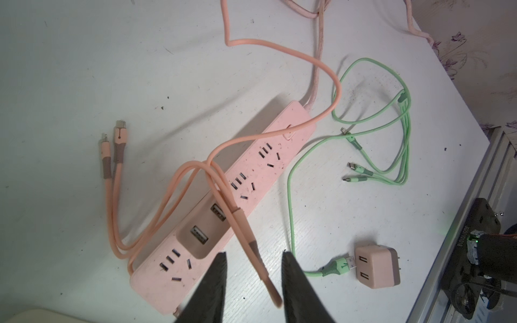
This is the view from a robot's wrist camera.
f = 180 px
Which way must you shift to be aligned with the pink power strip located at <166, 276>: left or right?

Left.

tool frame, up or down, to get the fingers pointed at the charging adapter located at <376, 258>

Down.

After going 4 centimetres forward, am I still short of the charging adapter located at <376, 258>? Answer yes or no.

Yes.

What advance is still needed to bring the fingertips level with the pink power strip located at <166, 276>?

~2.9 centimetres.

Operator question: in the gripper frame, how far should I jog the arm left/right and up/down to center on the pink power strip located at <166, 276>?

7.3 centimetres to the left and 5.9 centimetres down.

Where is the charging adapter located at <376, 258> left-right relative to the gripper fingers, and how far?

14.8 centimetres to the right.

